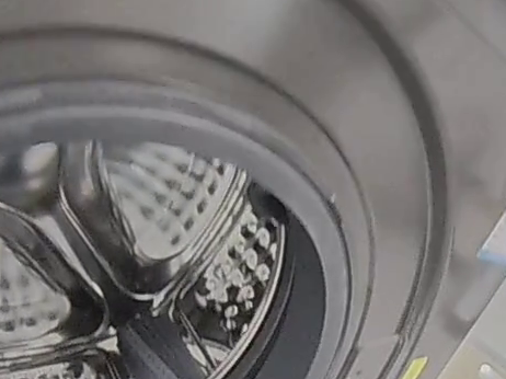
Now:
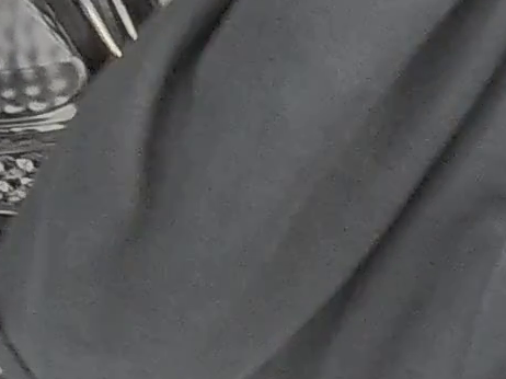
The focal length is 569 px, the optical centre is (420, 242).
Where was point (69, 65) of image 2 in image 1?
[53, 298]
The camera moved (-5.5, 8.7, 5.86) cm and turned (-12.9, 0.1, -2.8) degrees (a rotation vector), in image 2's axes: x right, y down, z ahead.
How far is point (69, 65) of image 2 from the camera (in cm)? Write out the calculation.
Same point in image 1: (53, 298)
Lens distortion: too large to triangulate
Depth ≈ 47.0 cm
